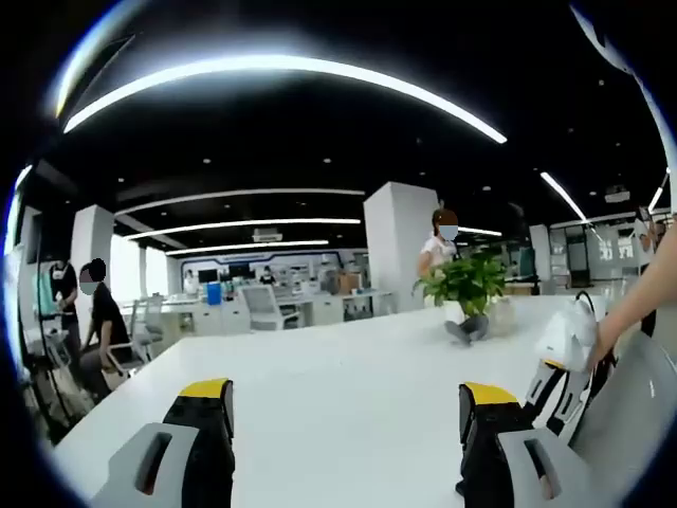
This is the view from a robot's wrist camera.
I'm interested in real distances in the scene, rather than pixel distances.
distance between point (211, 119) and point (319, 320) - 2.6 m
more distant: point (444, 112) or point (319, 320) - point (319, 320)
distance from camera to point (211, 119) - 1.5 m
